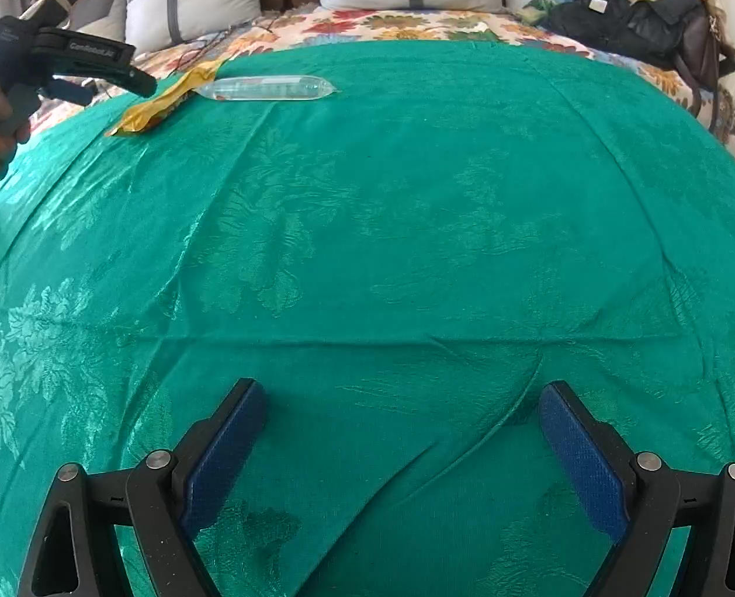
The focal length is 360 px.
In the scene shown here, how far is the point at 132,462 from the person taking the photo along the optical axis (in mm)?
104

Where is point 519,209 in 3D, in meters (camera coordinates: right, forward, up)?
(0.073, 0.159, 0.043)

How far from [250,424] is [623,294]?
0.497ft

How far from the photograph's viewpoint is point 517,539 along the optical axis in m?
0.083

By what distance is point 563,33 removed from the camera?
613 millimetres

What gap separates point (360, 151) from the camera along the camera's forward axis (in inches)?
7.80

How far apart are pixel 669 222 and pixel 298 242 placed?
7.98 inches

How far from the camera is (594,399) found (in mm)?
104

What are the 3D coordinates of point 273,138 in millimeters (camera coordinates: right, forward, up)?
(-65, 218, 106)

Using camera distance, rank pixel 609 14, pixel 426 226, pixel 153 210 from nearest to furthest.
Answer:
pixel 426 226
pixel 153 210
pixel 609 14

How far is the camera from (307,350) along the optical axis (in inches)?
4.99

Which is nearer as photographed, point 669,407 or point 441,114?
point 669,407

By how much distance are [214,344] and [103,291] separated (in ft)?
0.282

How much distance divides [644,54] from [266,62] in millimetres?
940

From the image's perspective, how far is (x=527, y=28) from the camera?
657 mm

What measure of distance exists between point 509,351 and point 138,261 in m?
0.181

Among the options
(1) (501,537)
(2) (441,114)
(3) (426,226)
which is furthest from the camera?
(2) (441,114)

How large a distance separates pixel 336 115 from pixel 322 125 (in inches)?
0.66

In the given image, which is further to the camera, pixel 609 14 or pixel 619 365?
pixel 609 14

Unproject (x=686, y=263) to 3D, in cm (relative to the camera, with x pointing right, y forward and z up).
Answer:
(16.3, 13.0, 1.7)

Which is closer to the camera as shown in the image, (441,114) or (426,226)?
(426,226)

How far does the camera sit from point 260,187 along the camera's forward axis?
185 millimetres

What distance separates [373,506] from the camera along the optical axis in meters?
0.094
